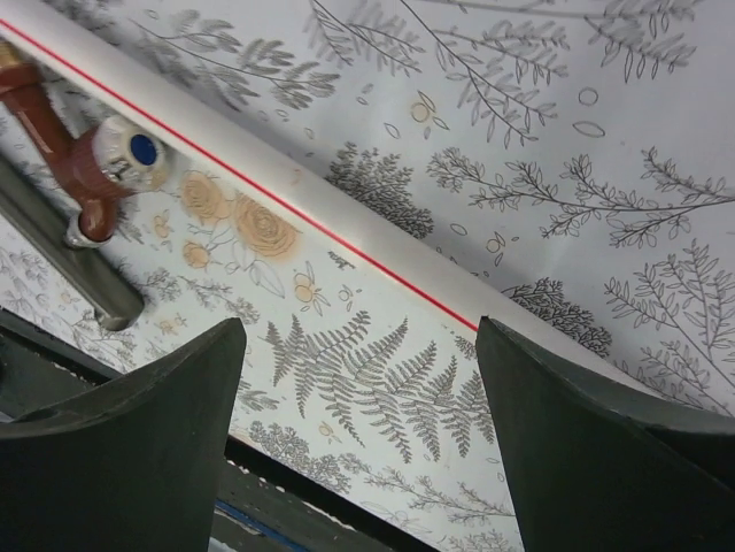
The distance from the gripper fingertips to the base pipe at (x=345, y=236) is what?
A. 3 cm
B. 6 cm
Answer:
B
